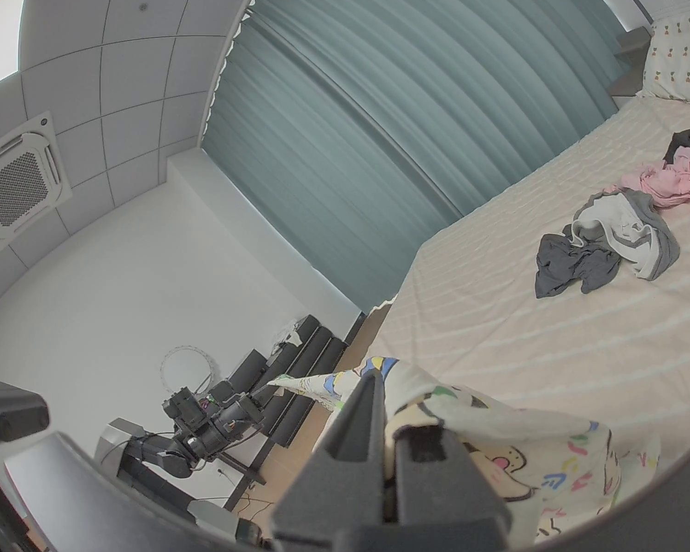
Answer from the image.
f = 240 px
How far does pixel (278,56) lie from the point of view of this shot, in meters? Somewhere near 1.418 meters.
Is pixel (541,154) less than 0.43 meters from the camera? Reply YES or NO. NO
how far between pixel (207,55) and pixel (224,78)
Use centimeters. My estimate is 30.3 centimeters.
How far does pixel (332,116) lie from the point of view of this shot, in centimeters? The depth is 155.2 centimeters.
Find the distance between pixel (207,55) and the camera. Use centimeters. Looks like 147.5 centimeters.
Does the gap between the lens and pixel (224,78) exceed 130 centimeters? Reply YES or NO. YES
